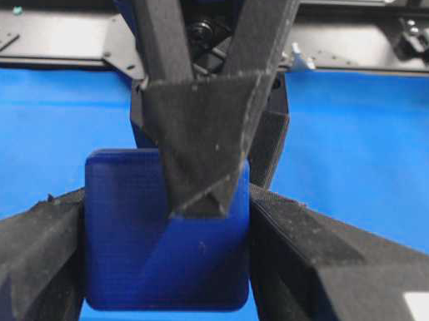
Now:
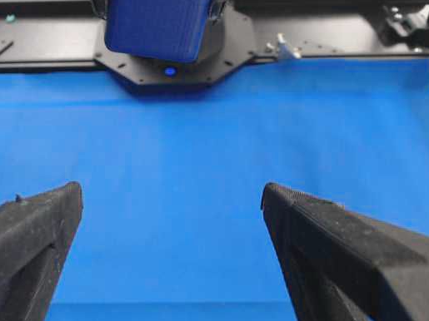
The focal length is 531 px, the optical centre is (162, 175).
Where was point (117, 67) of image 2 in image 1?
[125, 68]
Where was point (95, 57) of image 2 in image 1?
[104, 57]
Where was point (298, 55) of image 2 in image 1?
[312, 65]
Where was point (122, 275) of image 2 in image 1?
hidden
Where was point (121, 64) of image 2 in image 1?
[130, 65]
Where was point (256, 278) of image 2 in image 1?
hidden
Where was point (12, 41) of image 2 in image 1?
[19, 35]
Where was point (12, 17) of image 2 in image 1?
[19, 10]
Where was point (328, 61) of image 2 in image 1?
[343, 75]
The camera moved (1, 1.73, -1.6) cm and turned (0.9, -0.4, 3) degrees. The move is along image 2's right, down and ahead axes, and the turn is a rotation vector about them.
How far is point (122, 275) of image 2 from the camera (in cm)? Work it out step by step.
Same point in image 1: hidden, so can't triangulate
Depth by eye: about 45.7 cm
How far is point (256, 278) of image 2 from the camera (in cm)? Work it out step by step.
Same point in image 1: hidden, so can't triangulate
Depth by eye: about 45.3 cm
